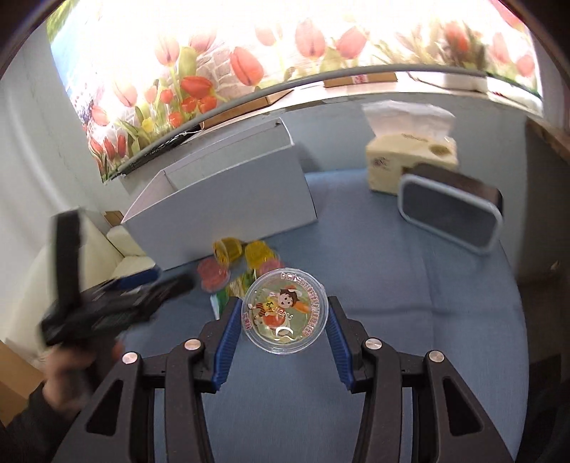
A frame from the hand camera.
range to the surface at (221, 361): 7 centimeters
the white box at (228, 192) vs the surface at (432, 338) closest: The surface at (432, 338)
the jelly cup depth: 11 centimeters
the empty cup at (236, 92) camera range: No empty cup in view
